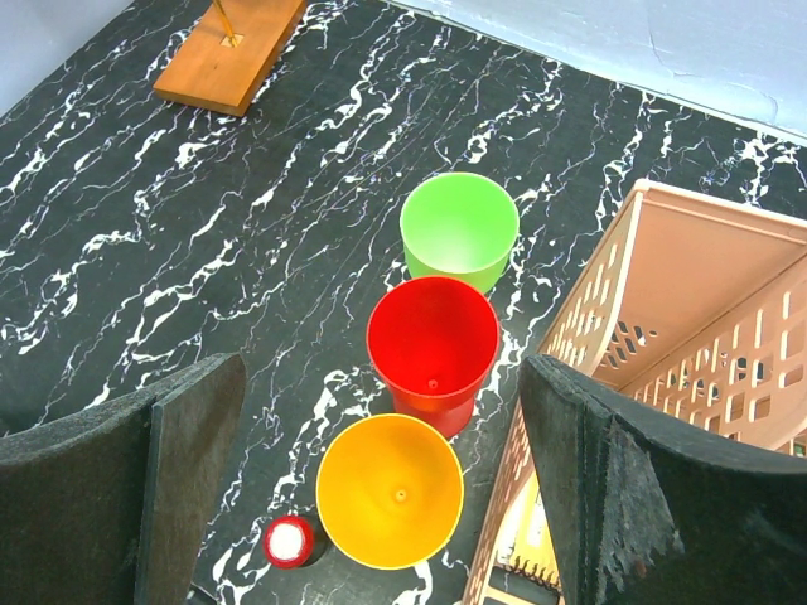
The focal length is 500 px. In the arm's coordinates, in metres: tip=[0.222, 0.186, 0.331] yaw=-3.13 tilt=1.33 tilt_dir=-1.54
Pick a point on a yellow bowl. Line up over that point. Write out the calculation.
Yellow bowl: at (391, 490)
Spot straight below the gripper: (412, 472)
Error right in the image ≈ -0.017 m
Error up in the image ≈ -0.011 m
Image right, in the arm's axes = (cos(yaw), sin(yaw)) = (cos(-3.13), sin(-3.13)) = (-1.000, -0.012)
Image up, in the arm's axes = (-sin(yaw), cos(yaw)) = (0.012, -1.000)
Move = error right * image right + error up * image up = -0.017 * (-1.000, -0.012) + (-0.011) * (0.012, -1.000) = (0.017, 0.011) m
Goal = tip + move = (0.222, 0.186) + (0.017, 0.011) = (0.239, 0.197) m
Distance to move = sqrt(0.017^2 + 0.011^2) = 0.02025 m
Already lined up (within 0.02 m)? 0.02025 >= 0.02, so no
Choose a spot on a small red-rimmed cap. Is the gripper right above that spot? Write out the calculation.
Small red-rimmed cap: at (290, 535)
Spot straight below the gripper: (412, 472)
Error right in the image ≈ -0.087 m
Error up in the image ≈ -0.042 m
Image right, in the arm's axes = (cos(yaw), sin(yaw)) = (cos(-3.13), sin(-3.13)) = (-1.000, -0.012)
Image up, in the arm's axes = (-sin(yaw), cos(yaw)) = (0.012, -1.000)
Move = error right * image right + error up * image up = -0.087 * (-1.000, -0.012) + (-0.042) * (0.012, -1.000) = (0.086, 0.043) m
Goal = tip + move = (0.222, 0.186) + (0.086, 0.043) = (0.308, 0.229) m
Distance to move = sqrt(0.086^2 + 0.043^2) = 0.096 m
Lined up (within 0.02 m)? 0.096 >= 0.02, so no
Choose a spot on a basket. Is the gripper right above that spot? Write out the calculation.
Basket: at (682, 314)
Spot straight below the gripper: (412, 472)
Error right in the image ≈ 0.171 m
Error up in the image ≈ 0.074 m
Image right, in the arm's axes = (cos(yaw), sin(yaw)) = (cos(-3.13), sin(-3.13)) = (-1.000, -0.012)
Image up, in the arm's axes = (-sin(yaw), cos(yaw)) = (0.012, -1.000)
Move = error right * image right + error up * image up = 0.171 * (-1.000, -0.012) + 0.074 * (0.012, -1.000) = (-0.170, -0.076) m
Goal = tip + move = (0.222, 0.186) + (-0.170, -0.076) = (0.052, 0.110) m
Distance to move = sqrt((-0.170)^2 + (-0.076)^2) = 0.186 m
Lined up (within 0.02 m)? 0.186 >= 0.02, so no
